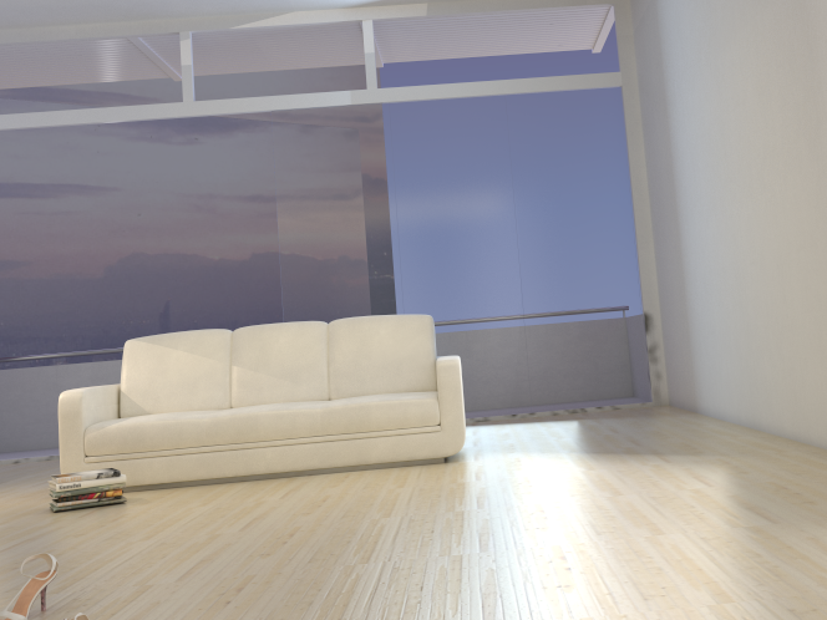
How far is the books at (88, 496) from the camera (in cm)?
542.3
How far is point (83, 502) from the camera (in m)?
5.40
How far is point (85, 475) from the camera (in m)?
5.41
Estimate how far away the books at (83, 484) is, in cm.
542.4
